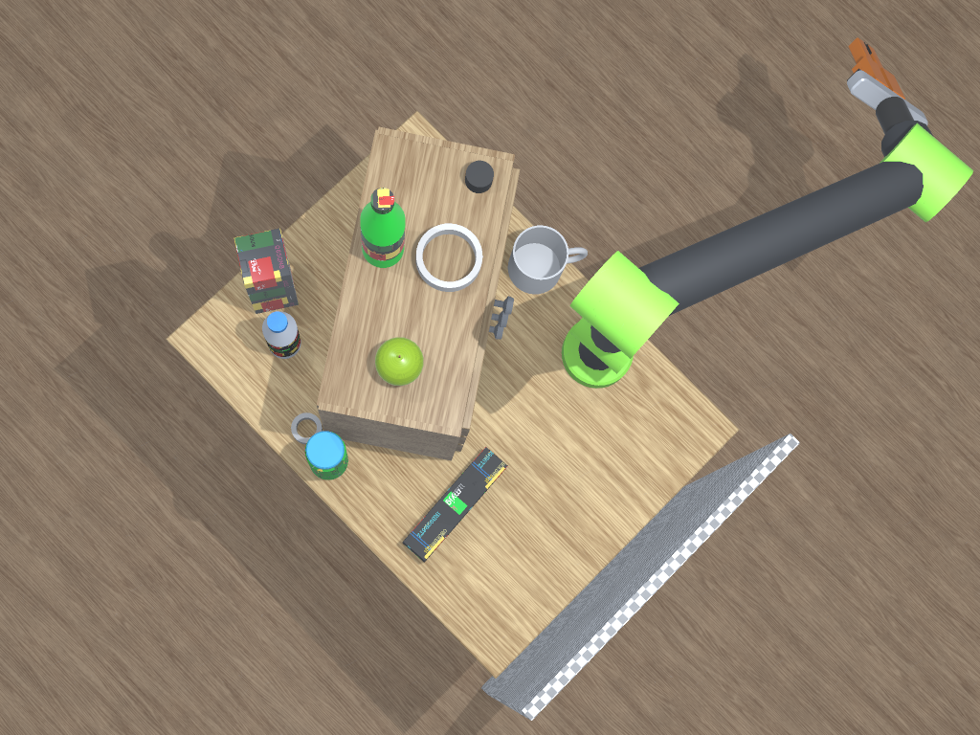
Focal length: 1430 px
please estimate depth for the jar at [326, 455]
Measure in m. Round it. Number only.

2.1

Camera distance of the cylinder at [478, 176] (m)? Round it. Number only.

2.0

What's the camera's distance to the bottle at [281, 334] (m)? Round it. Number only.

2.1

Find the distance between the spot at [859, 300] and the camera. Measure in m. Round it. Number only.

3.2

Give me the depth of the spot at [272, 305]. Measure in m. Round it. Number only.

2.3

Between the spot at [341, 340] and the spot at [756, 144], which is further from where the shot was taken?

spot at [756, 144]

